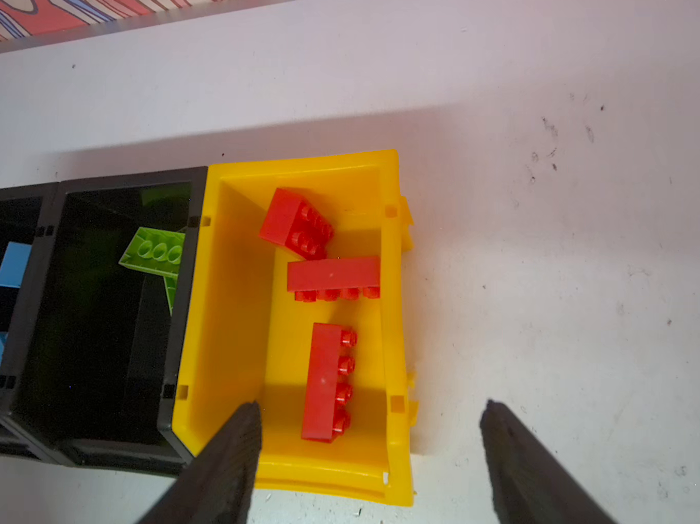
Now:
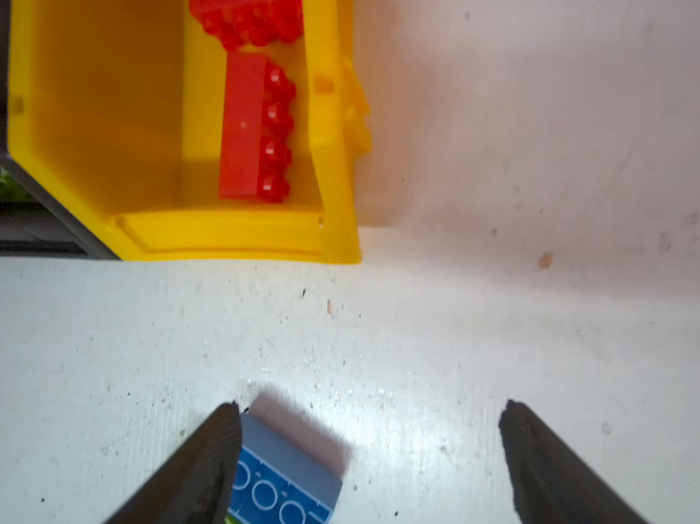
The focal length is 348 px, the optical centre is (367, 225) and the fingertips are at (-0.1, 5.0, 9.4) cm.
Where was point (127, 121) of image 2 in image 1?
[237, 373]
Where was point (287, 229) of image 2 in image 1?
[357, 476]
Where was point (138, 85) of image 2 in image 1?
[245, 341]
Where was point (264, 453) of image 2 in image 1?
out of view
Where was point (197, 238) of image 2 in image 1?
[283, 476]
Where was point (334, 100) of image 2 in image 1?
[404, 415]
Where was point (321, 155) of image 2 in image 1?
[395, 450]
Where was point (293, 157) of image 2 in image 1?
[354, 390]
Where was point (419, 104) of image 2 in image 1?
[451, 351]
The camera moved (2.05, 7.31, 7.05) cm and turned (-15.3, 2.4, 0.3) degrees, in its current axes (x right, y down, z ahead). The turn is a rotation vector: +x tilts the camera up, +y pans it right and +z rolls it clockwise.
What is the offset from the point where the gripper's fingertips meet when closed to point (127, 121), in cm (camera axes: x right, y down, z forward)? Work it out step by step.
In image 1: (237, 373)
Lens distortion: small, but non-square pixels can throw off triangulation
Depth by eye: about 16.3 cm
Right of the camera: about -11.2 cm
Down from the camera: about -4.6 cm
Offset = (right, down, depth) - fingertips = (-11.2, -4.6, 16.3) - (-0.1, 5.0, 9.4) = (-11.1, -9.6, 6.9) cm
Between the fingers? no
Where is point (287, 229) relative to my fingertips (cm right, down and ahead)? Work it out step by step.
In image 1: (357, 476)
Lens distortion: small, but non-square pixels can throw off triangulation
Depth by eye: about 14.6 cm
Right of the camera = (x - centre x) * depth / focal length = (287 - 367) * 14.6 / 348 = -3.4 cm
Down from the camera = (y - centre y) * depth / focal length = (229 - 225) * 14.6 / 348 = 0.2 cm
Offset = (right, down, depth) - fingertips = (-3.4, 0.2, 14.6) - (-0.1, 5.0, 9.4) = (-3.3, -4.8, 5.2) cm
Between the fingers? no
